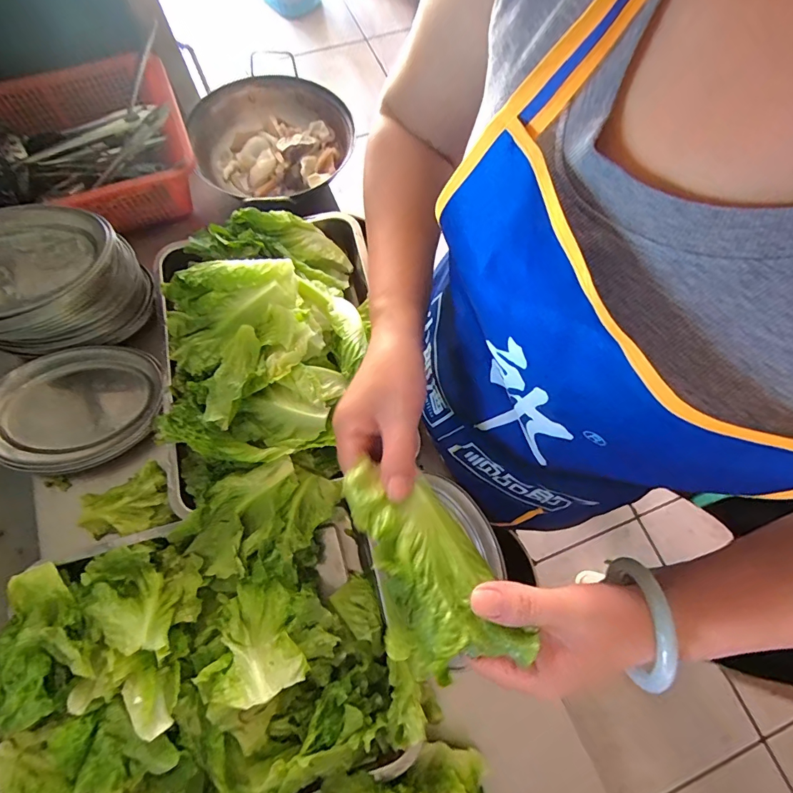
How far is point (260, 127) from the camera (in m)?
0.63
